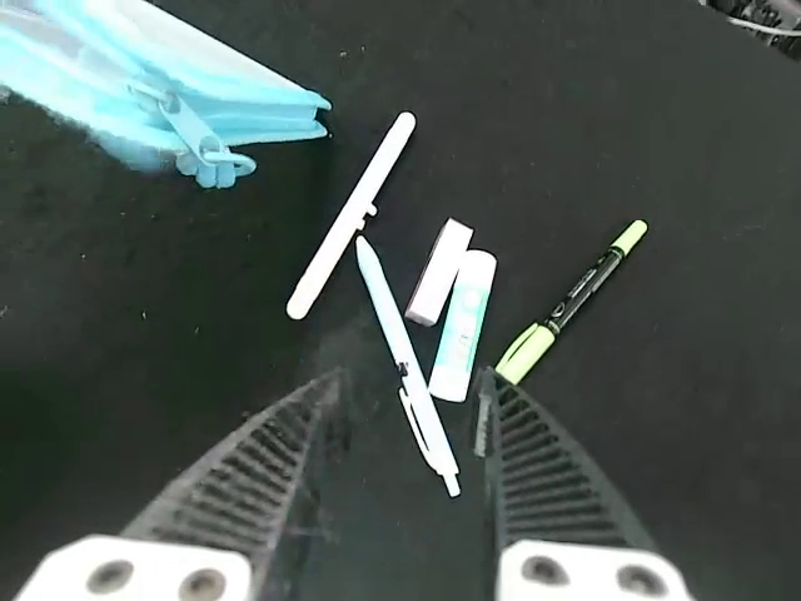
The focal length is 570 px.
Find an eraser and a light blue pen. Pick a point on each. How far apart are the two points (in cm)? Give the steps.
Eraser: pixel (429, 297), depth: about 28.6 cm
Light blue pen: pixel (418, 403), depth: about 28.2 cm
Offset in the image plane: about 5.3 cm
Depth offset = 28.6 - 28.2 = 0.4 cm
Total distance = sqrt(offset in the image plane^2 + depth offset^2) = sqrt(5.3^2 + 0.4^2) = 5.3 cm
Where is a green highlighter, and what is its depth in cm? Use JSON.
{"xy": [535, 341], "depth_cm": 29.6}
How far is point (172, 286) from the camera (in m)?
0.295
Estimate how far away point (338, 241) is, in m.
0.296
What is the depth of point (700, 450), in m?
0.316
